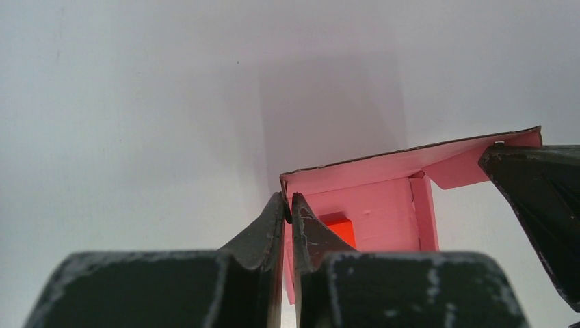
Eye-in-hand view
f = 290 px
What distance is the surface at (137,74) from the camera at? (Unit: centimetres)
The depth is 25 cm.

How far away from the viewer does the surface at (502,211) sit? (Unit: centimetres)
About 27 cm.

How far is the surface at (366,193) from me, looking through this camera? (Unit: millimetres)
About 250 mm from the camera.

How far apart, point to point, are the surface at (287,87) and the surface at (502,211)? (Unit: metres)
~0.23 m

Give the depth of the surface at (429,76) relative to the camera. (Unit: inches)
That's 11 in.

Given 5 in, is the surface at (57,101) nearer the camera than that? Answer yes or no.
no

